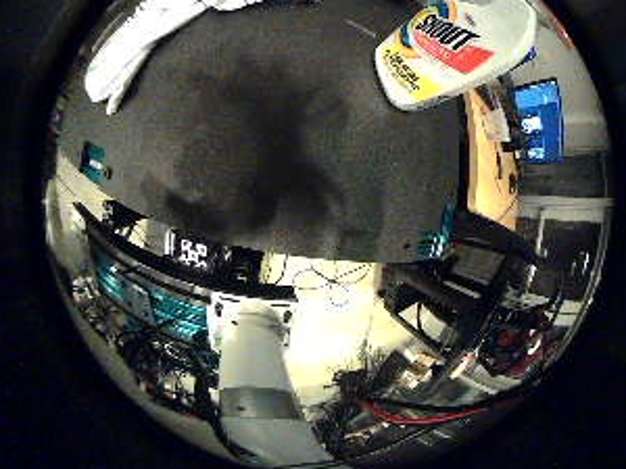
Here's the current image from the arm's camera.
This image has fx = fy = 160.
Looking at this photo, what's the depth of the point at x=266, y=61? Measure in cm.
8.7 cm.
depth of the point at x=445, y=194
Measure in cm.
19.2 cm.
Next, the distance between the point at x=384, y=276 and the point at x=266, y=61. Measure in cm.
148.0 cm.
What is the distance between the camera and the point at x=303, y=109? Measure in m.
0.112 m.
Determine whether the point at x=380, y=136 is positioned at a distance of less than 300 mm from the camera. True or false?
True.
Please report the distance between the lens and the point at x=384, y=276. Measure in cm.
129.6 cm.
